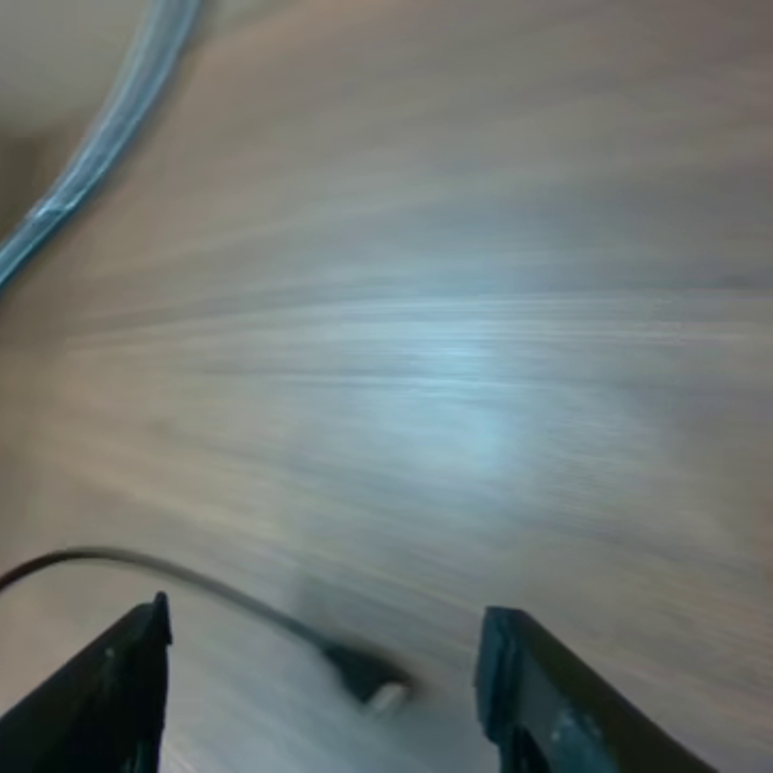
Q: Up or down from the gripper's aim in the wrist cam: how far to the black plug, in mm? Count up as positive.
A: -194
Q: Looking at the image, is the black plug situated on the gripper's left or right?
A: right
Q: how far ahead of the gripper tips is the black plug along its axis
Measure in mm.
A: 169
